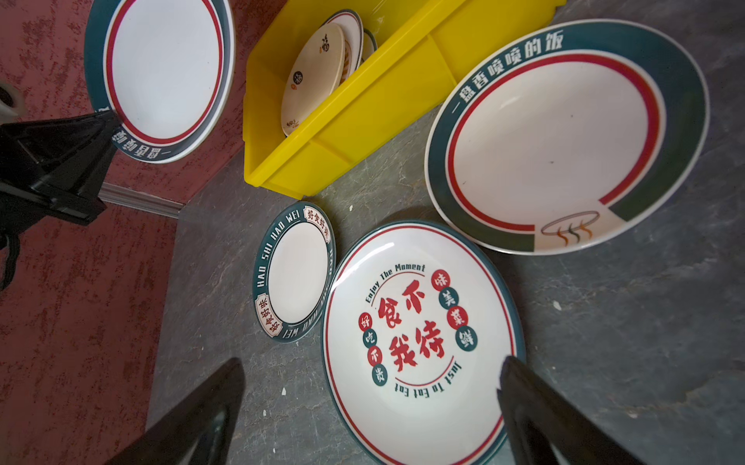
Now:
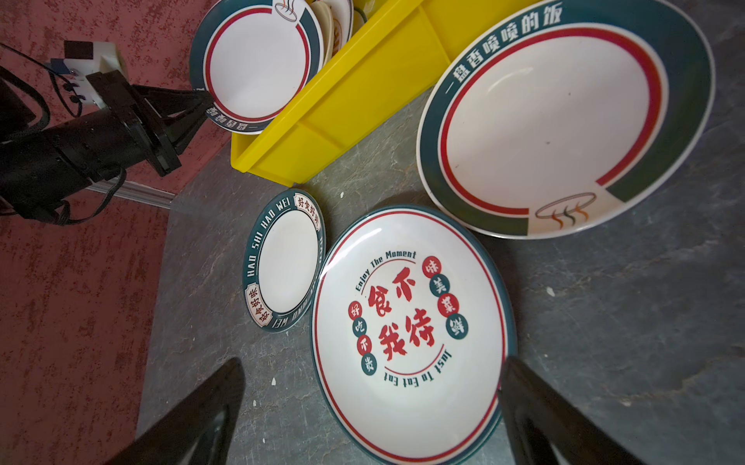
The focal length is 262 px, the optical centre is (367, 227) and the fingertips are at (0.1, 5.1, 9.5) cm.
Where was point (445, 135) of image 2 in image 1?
[452, 152]
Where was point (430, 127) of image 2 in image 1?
[437, 145]
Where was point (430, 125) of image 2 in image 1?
[437, 143]
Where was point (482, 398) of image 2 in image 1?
[492, 409]
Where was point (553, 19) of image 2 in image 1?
[555, 45]
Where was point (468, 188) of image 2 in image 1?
[476, 204]
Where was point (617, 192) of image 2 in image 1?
[620, 211]
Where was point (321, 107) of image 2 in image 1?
[333, 125]
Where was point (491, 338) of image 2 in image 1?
[500, 350]
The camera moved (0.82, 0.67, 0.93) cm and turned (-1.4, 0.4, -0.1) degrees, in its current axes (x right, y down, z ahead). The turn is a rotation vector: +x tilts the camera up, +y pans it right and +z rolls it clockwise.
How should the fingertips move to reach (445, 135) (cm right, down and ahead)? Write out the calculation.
Match in image 1: (452, 152)
Lens distortion: small
Without the rotation = (452, 152) rotated by (1.4, -0.4, 0.1) degrees = (451, 145)
Disparity in y = 145 - 135 = 10 px
Pixels from centre = 145 - 227 = -82 px
Depth = (focal length * move down - pixels from centre * move ahead) / disparity = (262 * 0.67 - (-82) * 0.93) / 10 = (175.54 - (-76.26)) / 10 = 251.8 / 10 = 25.2 cm
Right of the camera ~ 7.5 cm
Down from the camera ~ -8.3 cm
From the fingertips = (right, down, depth) - fingertips = (7.5, -8.3, 25.2) - (0.1, 5.1, 9.5) = (7.4, -13.4, 15.7) cm
Is that point where the fingertips would close? no
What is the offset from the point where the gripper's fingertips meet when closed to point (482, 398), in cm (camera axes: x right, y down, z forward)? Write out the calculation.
Match in image 1: (492, 409)
Lens distortion: small
Without the rotation = (492, 409) rotated by (1.4, -0.4, 0.1) degrees = (487, 399)
Disparity in x = 487 - 482 = 5 px, too small to triangulate
Depth by eye ~ 17.9 cm
Right of the camera ~ 7.9 cm
Down from the camera ~ 10.9 cm
From the fingertips = (right, down, depth) - fingertips = (7.9, 10.9, 17.9) - (0.1, 5.1, 9.5) = (7.8, 5.8, 8.4) cm
Is that point where the fingertips would close? no
